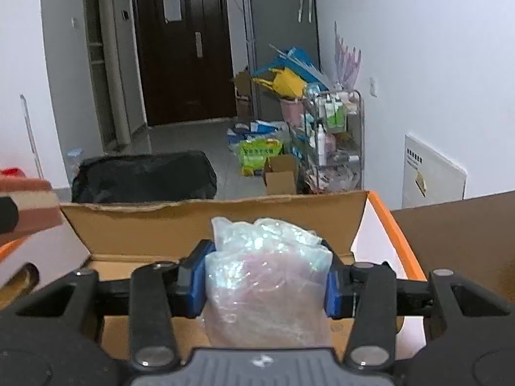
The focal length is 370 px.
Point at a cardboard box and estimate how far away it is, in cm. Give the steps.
Pixel: (280, 172)
Endpoints: (263, 175), (297, 174)
Apparent size = sqrt((297 - 263)^2 + (175 - 174)^2) = 34 px
Actual size ≈ 18.2 cm
Depth = focal length * actual size / apparent size = 370 * 18.2 / 34 = 198.1 cm
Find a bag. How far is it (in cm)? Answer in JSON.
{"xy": [184, 175], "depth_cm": 106.9}
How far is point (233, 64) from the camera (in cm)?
448.7
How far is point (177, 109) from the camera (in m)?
4.610
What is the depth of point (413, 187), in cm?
125.7
